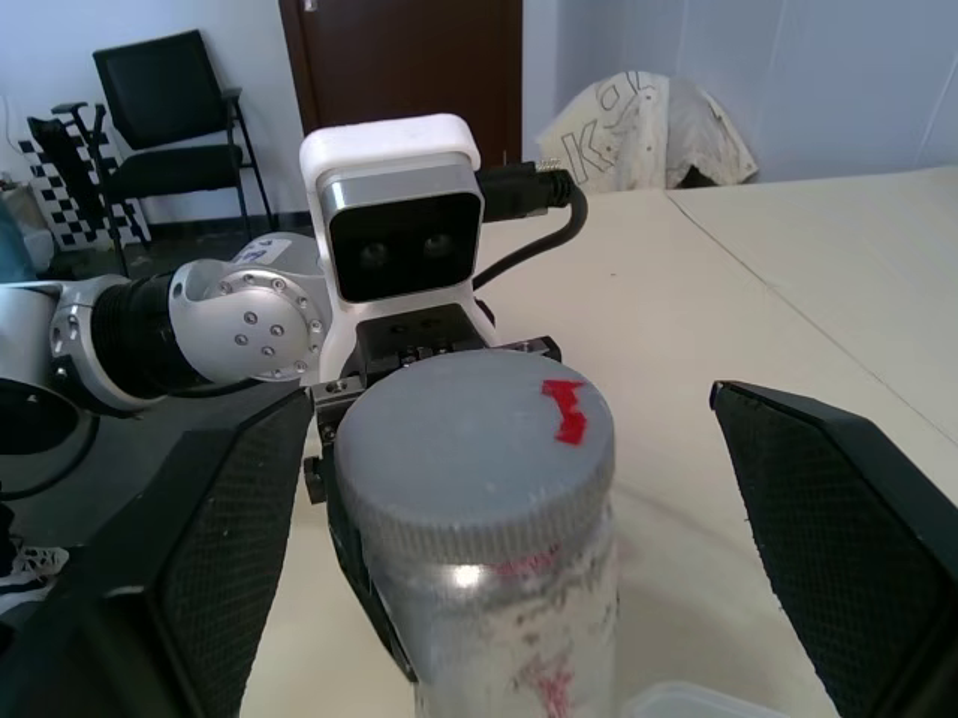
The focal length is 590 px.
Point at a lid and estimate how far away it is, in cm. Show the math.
Pixel: (476, 456)
Opposite edges: (336, 456), (612, 456)
Apparent span = 612 - 336 = 276 px
Real span: about 4.4 cm
Depth = focal length * real span / apparent span = 590 * 4.4 / 276 = 9.4 cm
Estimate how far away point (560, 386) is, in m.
0.101
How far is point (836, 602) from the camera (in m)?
0.071
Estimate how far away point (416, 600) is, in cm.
9.2
